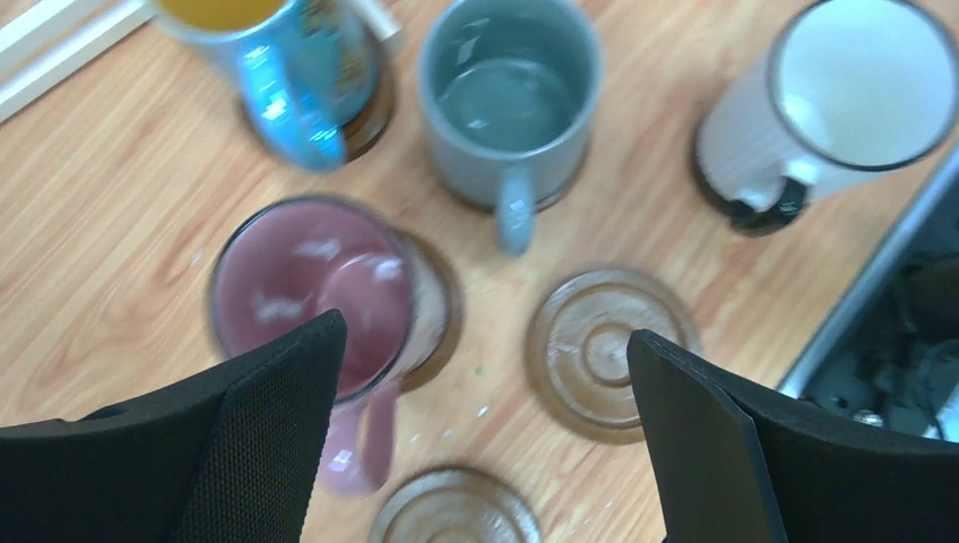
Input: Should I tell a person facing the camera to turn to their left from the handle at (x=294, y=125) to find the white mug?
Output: yes
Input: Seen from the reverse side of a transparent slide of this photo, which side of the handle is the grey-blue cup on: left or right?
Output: left
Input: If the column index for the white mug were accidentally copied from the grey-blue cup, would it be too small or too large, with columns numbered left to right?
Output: too small
